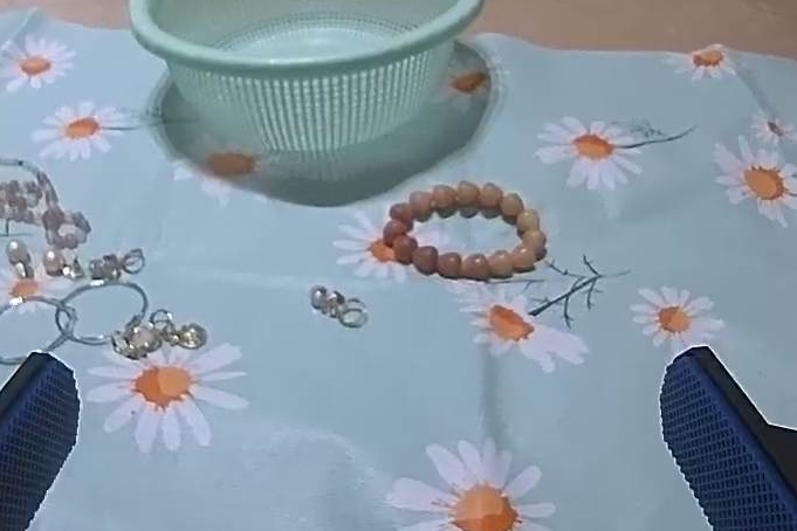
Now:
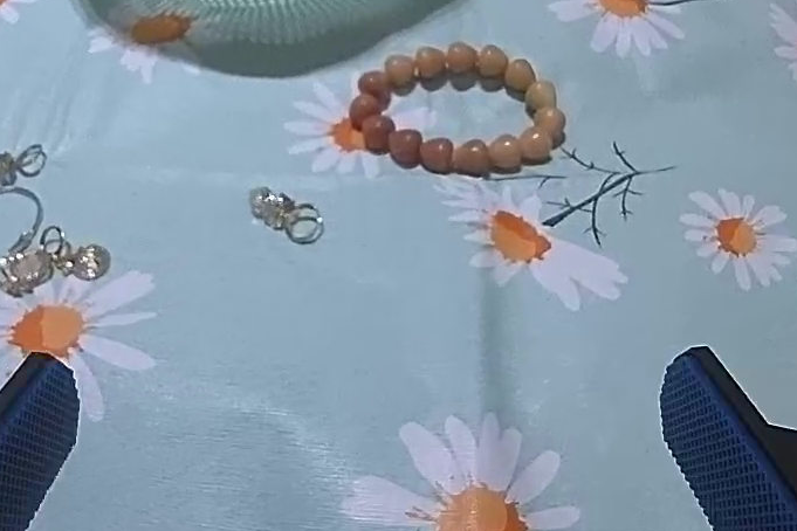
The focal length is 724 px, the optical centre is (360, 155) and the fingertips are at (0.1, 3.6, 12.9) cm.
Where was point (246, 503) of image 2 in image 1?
[315, 500]
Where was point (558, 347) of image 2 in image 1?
[539, 397]
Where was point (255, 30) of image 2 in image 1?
[307, 169]
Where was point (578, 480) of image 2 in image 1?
[553, 485]
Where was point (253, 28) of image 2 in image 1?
[305, 167]
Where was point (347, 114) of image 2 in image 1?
[381, 235]
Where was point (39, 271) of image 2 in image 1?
[150, 342]
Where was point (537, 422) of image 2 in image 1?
[523, 447]
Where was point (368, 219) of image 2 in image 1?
[399, 311]
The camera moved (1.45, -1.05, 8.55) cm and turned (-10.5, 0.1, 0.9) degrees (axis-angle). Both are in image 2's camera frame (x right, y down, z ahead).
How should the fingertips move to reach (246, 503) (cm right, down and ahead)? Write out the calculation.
Same point in image 1: (315, 500)
Lens distortion: large, but it has little effect on this depth
Corrected for the turn = (315, 500) rotated by (10.5, -0.1, -0.9) degrees = (321, 349)
Disparity in y = 349 - 503 = -154 px
Pixels from centre = 349 - 155 = 194 px
Depth = (focal length · move down - pixels from centre · move ahead) / disparity = (724 · (-1.05) - 194 · 8.55) / (-154) = (-760.2 - 1658.7) / (-154) = -2418.9 / (-154) = 15.7 cm
Right of the camera ≈ -2.7 cm
Down from the camera ≈ 8.3 cm
From the fingertips = (right, down, depth) - fingertips = (-2.7, 8.3, 15.7) - (0.1, 3.6, 12.9) = (-2.8, 4.7, 2.8) cm
Between the fingers? no
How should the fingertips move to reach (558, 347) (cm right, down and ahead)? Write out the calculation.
Same point in image 1: (539, 397)
Lens distortion: too large to triangulate
Depth by eye ≈ 19.4 cm
Right of the camera ≈ 5.6 cm
Down from the camera ≈ 5.4 cm
From the fingertips = (right, down, depth) - fingertips = (5.6, 5.4, 19.4) - (0.1, 3.6, 12.9) = (5.5, 1.8, 6.5) cm
Between the fingers? no
